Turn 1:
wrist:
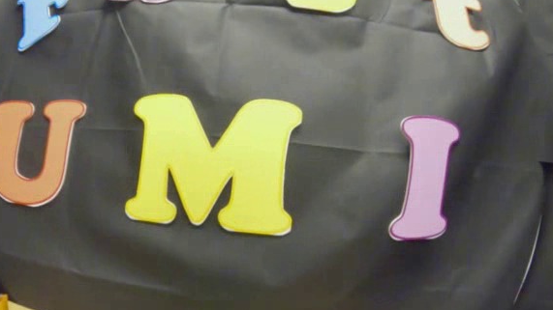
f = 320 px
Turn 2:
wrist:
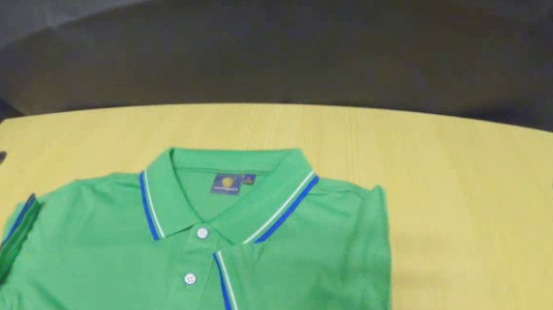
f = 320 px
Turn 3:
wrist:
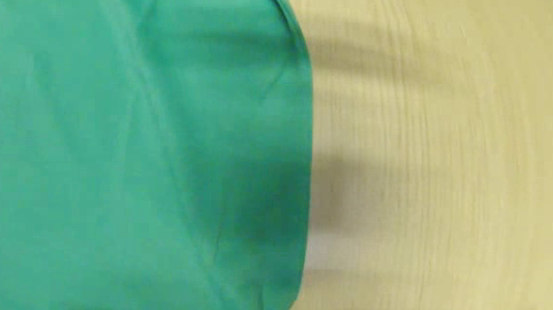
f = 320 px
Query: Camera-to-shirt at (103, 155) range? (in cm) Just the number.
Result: 13
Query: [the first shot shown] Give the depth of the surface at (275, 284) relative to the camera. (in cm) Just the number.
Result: 60
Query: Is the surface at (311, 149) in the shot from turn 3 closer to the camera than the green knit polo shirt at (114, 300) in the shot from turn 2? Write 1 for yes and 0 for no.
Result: 1
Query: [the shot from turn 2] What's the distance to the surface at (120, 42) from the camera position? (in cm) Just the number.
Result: 36
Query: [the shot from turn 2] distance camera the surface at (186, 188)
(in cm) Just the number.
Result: 30
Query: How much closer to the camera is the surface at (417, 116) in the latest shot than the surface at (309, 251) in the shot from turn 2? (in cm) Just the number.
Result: 9
